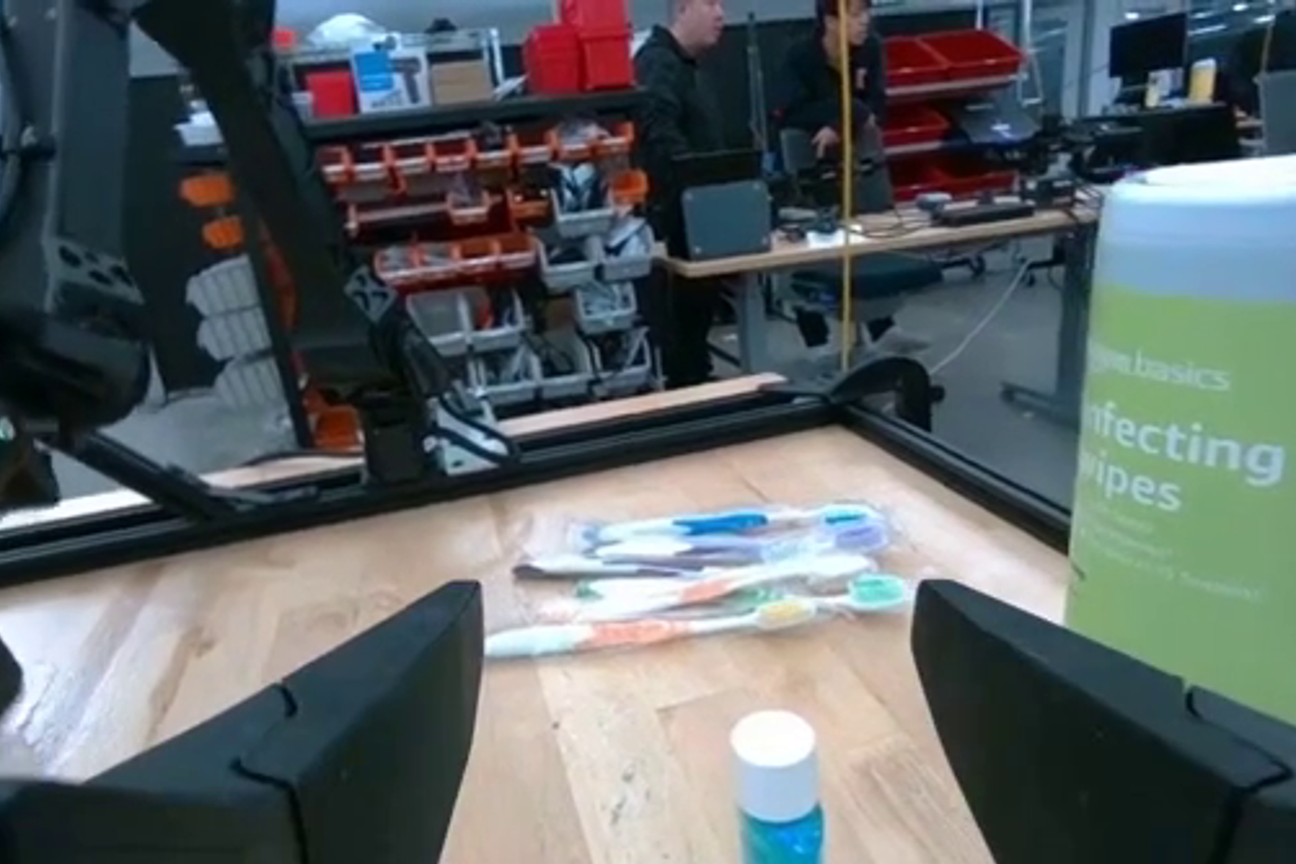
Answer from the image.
Calculate the distance from the toothbrush @ column 880, row 593 to the white cap @ column 772, row 738. Answer in centimeters. Answer in JSON.
Answer: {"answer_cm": 23.1}
Which lies at the greater depth: the toothbrush @ column 880, row 593 or the white cap @ column 772, row 738? Answer in JSON.
Answer: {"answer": "toothbrush"}
Width of the white cap @ column 772, row 738 please. Answer in centimeters. Answer in JSON.
Answer: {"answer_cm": 2.0}
